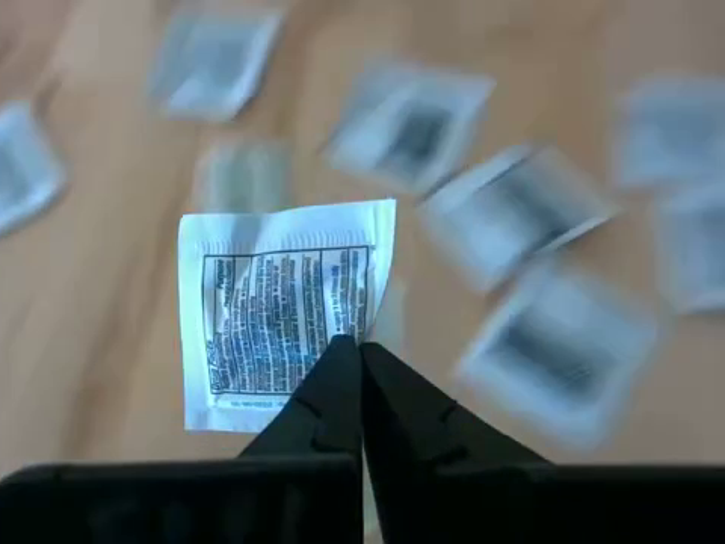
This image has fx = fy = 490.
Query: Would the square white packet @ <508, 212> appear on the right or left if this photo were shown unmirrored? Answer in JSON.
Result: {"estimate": "right"}
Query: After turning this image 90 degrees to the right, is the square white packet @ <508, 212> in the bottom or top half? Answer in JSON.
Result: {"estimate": "bottom"}
